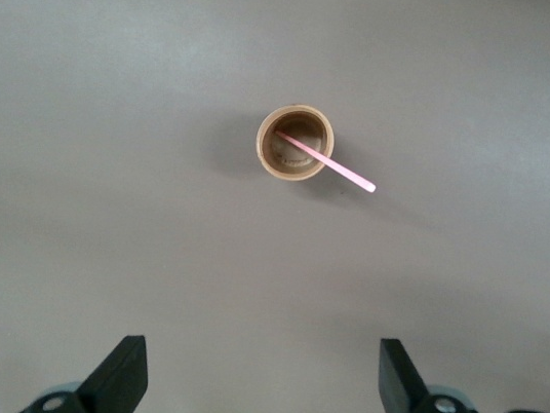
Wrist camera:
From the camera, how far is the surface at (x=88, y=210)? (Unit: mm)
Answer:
579 millimetres.
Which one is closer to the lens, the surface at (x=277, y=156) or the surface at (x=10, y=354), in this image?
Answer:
The surface at (x=277, y=156).
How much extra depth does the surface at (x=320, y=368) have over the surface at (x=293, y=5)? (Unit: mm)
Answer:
80 millimetres.
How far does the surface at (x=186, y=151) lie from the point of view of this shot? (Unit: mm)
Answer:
554 millimetres.
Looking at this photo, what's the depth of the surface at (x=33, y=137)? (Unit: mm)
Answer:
567 millimetres.
